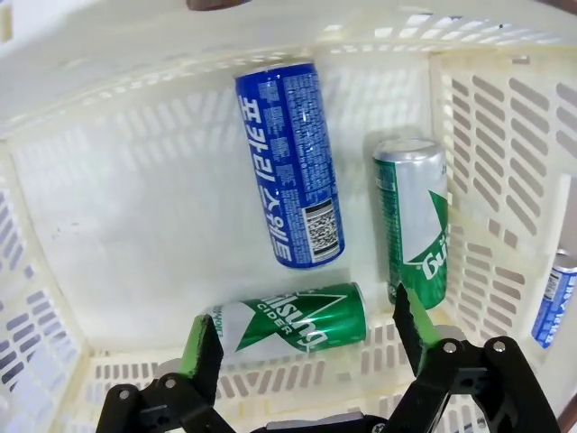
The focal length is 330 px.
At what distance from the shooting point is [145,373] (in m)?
0.263

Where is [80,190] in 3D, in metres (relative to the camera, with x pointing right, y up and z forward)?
(-0.169, 0.025, 0.227)

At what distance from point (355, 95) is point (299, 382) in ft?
0.740

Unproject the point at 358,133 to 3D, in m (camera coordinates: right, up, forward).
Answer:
(0.051, 0.065, 0.235)

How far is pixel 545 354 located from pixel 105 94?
334mm

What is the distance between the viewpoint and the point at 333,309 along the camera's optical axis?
24.8 cm

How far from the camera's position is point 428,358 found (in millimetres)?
91

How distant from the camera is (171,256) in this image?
0.258 m

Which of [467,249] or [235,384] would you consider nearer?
[467,249]

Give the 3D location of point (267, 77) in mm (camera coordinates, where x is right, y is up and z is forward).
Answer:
(-12, 80, 169)

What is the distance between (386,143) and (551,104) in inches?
5.06

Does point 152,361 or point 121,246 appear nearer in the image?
point 121,246

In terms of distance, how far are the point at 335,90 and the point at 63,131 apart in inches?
8.32

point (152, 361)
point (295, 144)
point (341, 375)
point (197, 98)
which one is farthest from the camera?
point (152, 361)

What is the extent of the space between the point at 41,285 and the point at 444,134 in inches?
14.54

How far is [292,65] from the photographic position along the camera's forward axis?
17.3cm

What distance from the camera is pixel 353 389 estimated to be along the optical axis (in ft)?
0.749

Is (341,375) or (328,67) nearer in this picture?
(328,67)

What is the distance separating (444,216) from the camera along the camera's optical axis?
220 millimetres

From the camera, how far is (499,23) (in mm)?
72

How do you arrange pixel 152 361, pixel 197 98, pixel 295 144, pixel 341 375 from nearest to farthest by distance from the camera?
pixel 295 144 < pixel 197 98 < pixel 341 375 < pixel 152 361

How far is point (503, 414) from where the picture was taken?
0.069m
